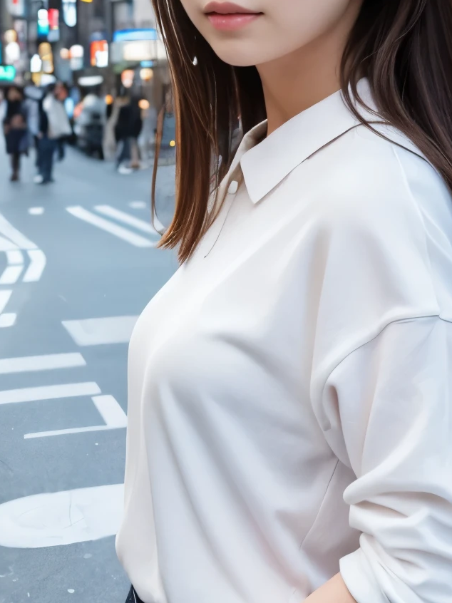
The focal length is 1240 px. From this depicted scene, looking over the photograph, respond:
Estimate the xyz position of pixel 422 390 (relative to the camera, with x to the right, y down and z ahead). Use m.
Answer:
(0.16, 0.07, 1.02)

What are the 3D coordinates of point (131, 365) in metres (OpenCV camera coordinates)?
(-0.10, 0.07, 1.33)

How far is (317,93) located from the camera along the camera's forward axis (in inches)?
51.4

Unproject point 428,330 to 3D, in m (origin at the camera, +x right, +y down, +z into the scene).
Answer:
(0.17, 0.02, 1.02)

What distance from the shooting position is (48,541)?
5009 mm

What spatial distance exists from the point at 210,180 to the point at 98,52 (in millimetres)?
69159

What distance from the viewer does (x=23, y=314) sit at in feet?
32.7

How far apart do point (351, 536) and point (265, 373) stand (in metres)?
0.19

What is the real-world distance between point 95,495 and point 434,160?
4523 millimetres

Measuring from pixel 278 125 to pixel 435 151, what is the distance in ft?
0.88

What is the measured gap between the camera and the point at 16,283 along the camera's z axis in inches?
457

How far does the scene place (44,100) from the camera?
22564 millimetres

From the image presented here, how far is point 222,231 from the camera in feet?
4.21

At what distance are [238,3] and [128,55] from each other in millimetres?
59437

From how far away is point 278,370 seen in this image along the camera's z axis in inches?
44.3

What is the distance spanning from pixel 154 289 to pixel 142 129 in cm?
2069

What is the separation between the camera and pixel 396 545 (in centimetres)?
105

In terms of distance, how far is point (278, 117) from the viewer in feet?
4.52
